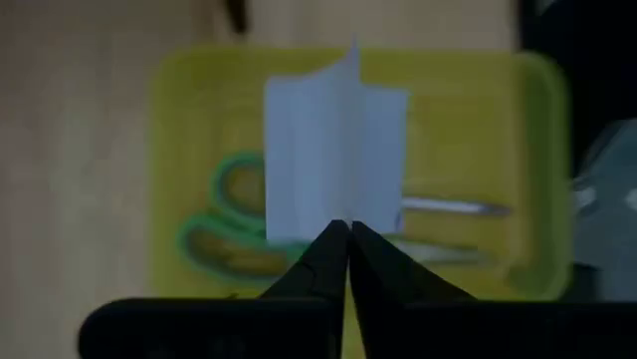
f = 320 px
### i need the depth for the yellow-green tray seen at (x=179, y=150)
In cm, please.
About 19.2 cm

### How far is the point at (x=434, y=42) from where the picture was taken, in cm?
About 20.7 cm

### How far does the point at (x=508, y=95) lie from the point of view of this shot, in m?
About 0.208 m

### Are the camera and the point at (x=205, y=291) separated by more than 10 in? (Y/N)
N

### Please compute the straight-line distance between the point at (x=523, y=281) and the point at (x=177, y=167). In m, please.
About 0.226 m

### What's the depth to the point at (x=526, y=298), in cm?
About 19.7 cm

